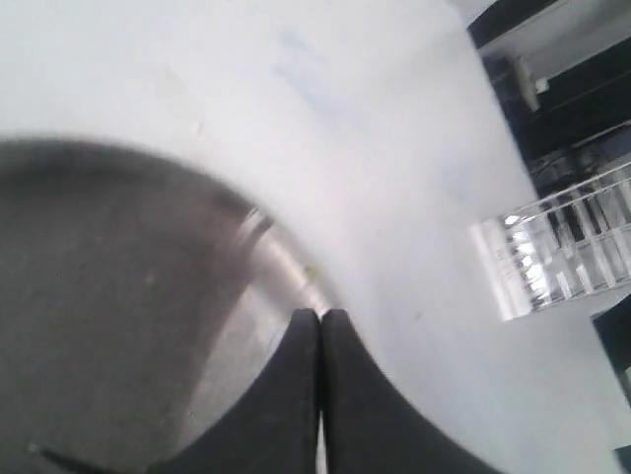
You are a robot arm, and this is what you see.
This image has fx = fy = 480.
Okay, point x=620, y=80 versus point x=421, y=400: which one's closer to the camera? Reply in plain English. Point x=421, y=400, by the look of it.
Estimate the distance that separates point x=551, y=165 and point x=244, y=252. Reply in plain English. Around 3462 mm, point to point.
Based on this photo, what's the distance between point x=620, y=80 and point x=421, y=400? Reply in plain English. Estimated: 3295 mm.
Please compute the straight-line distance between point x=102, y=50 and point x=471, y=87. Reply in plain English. Around 597 mm.
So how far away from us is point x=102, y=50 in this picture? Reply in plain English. Somewhere near 238 mm.
